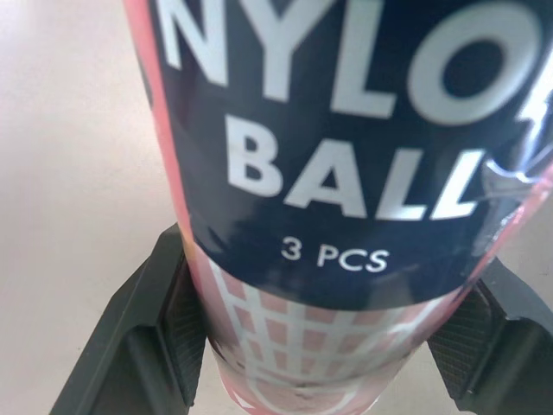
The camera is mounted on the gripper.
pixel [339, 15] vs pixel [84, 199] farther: pixel [84, 199]
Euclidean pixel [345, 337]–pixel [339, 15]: 5 cm
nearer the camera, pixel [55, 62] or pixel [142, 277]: pixel [142, 277]
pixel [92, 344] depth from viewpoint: 6 cm
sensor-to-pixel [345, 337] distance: 6 cm
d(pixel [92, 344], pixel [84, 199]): 8 cm
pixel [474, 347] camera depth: 6 cm
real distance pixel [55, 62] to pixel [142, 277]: 12 cm
